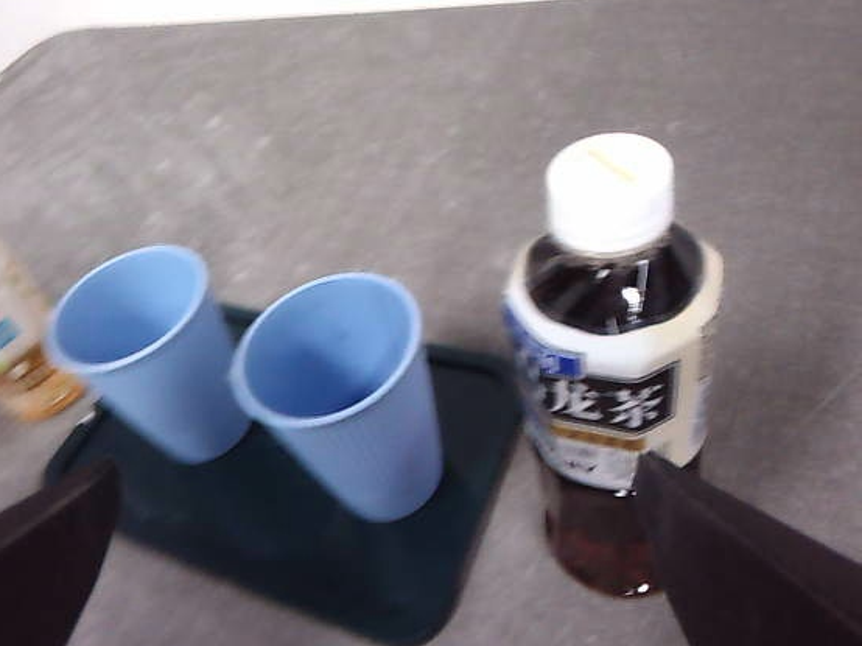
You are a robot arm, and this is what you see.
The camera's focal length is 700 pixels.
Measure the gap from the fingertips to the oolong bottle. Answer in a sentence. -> The straight-line distance between the gripper tips and the oolong bottle is 10.0 cm.
